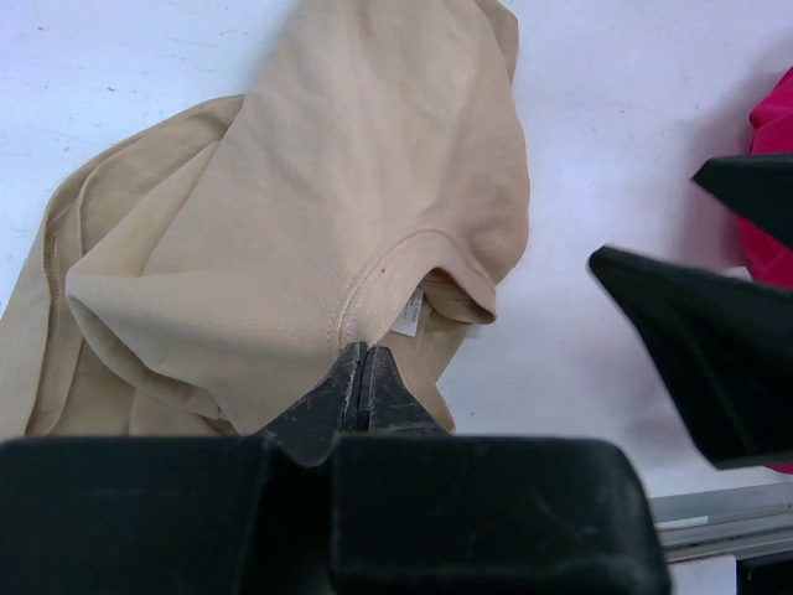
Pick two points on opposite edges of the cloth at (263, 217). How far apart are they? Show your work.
Physical size ≈ 27.0 cm
Endpoints: (43, 220), (527, 214)
Size in pixels = √((527 - 43)² + (220 - 214)²) = 484 px
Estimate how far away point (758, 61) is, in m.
0.427
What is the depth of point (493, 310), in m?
0.300
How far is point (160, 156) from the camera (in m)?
0.281
